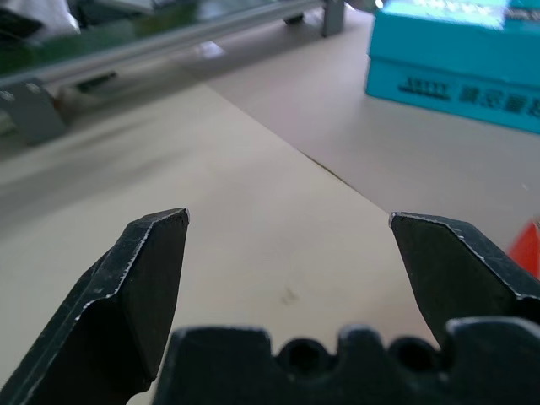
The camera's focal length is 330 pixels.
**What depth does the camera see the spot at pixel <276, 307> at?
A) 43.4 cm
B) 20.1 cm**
B

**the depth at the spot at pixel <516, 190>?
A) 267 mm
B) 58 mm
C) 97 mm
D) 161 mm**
A

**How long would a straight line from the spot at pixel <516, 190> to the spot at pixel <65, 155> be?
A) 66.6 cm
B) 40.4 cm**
B

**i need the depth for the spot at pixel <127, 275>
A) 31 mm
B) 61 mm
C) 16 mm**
B

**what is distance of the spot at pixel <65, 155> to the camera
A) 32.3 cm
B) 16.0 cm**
A

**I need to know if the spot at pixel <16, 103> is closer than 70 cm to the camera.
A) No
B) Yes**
B

